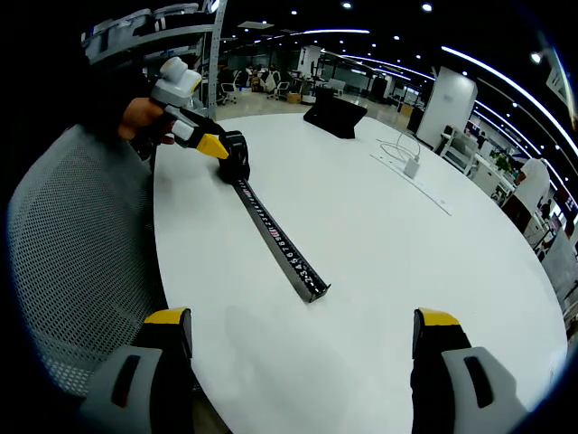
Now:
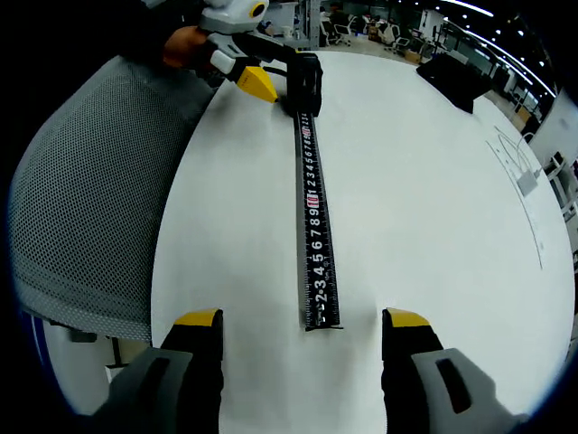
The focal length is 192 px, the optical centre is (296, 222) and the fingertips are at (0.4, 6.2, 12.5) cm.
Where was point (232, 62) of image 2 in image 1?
[191, 131]
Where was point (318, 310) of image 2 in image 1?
[310, 286]
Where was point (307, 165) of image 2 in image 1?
[259, 214]
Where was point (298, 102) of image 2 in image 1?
[234, 172]
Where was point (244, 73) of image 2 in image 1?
[203, 139]
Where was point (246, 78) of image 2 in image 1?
[205, 143]
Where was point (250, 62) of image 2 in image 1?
[204, 131]
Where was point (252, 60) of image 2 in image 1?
[203, 129]
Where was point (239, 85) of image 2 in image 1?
[199, 149]
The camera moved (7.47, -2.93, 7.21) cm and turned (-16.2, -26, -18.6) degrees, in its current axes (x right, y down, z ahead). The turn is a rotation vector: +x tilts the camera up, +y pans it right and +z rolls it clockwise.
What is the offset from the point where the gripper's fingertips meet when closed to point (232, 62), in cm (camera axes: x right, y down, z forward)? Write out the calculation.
Match in image 1: (191, 131)
Lens distortion: large, but it has little effect on this depth
Corrected for the turn = (191, 131) rotated by (16.2, 26, 18.6) degrees = (321, 48)
Disparity in x = 321 - 232 = 89 px
Pixels from centre = 321 - 296 = 25 px
Depth = (focal length · move right - pixels from centre · move ahead) / disparity = (192 · 7.47 - 25 · 7.21) / 89 = (1434.24 - 180.25) / 89 = 1253.99 / 89 = 14.1 cm
Right of the camera ≈ -6.6 cm
Down from the camera ≈ -16.7 cm
Offset = (right, down, depth) - fingertips = (-6.6, -16.7, 14.1) - (0.4, 6.2, 12.5) = (-7.0, -22.9, 1.6) cm
If I closed now, would that point be between the fingertips? no
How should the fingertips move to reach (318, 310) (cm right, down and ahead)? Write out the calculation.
Match in image 1: (310, 286)
Lens distortion: small
Corrected for the turn = (310, 286) rotated by (16.2, 26, 18.6) degrees = (387, 250)
Disparity in x = 387 - 318 = 69 px
Pixels from centre = 387 - 296 = 91 px
Depth = (focal length · move right - pixels from centre · move ahead) / disparity = (192 · 7.47 - 91 · 7.21) / 69 = (1434.24 - 656.11) / 69 = 778.13 / 69 = 11.3 cm
Right of the camera ≈ 1.4 cm
Down from the camera ≈ 5.7 cm
Offset = (right, down, depth) - fingertips = (1.4, 5.7, 11.3) - (0.4, 6.2, 12.5) = (1.0, -0.5, -1.2) cm
If I closed now, would that point be between the fingertips? yes
